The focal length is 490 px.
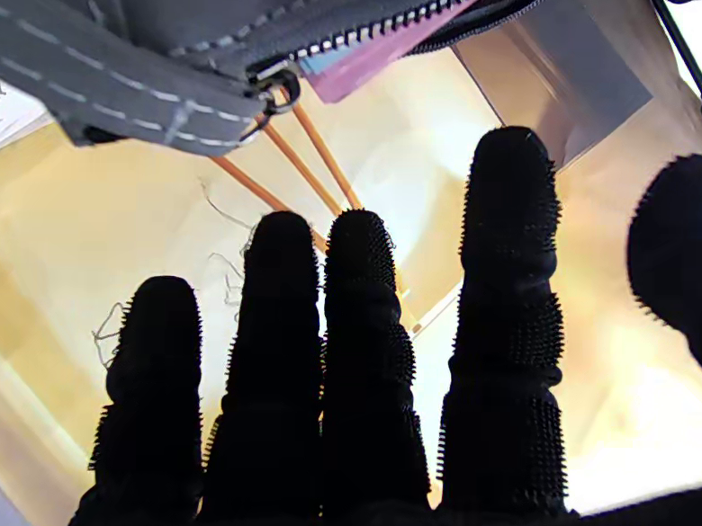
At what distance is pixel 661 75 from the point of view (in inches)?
35.25

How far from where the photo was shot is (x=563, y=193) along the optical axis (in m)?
0.726

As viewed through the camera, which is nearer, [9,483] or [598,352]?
[9,483]

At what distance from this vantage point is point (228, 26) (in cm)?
6.9

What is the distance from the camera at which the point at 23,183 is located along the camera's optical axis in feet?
1.498

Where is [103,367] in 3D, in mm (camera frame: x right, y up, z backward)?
(-219, -92, -446)

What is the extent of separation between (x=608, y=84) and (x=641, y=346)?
443 mm

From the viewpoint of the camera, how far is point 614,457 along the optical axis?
668mm

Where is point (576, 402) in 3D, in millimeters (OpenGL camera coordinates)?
(302, -186, -655)

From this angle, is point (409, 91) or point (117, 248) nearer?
point (117, 248)

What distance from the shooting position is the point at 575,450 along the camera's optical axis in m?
0.641

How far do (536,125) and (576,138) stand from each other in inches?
3.24

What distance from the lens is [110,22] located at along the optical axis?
6.4cm

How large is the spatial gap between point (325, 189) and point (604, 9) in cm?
68.2

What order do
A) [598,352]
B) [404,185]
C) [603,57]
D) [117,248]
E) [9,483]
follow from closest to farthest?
[9,483], [117,248], [404,185], [598,352], [603,57]

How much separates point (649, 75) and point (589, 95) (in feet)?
0.621

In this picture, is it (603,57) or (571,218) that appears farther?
(603,57)

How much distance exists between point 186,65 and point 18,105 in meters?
0.433

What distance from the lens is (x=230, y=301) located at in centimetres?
50.4

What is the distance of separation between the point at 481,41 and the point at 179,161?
47.4 cm

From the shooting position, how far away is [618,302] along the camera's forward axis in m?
0.726

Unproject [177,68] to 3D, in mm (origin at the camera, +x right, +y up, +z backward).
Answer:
(-24, 27, -67)

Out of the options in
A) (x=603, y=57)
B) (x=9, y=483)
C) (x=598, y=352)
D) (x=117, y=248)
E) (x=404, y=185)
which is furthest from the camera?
(x=603, y=57)
